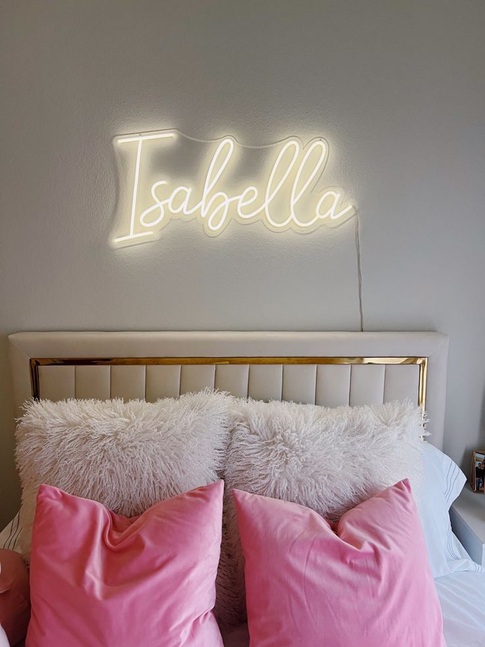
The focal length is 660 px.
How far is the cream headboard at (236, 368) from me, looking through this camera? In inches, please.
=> 92.6 inches
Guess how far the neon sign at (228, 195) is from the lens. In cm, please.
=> 235.7 centimeters
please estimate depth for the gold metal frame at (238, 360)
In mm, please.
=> 2351 millimeters
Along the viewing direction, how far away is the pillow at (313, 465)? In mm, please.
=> 1947 millimeters
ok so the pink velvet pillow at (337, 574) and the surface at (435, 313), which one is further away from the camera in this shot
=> the surface at (435, 313)
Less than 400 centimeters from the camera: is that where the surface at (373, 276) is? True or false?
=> true
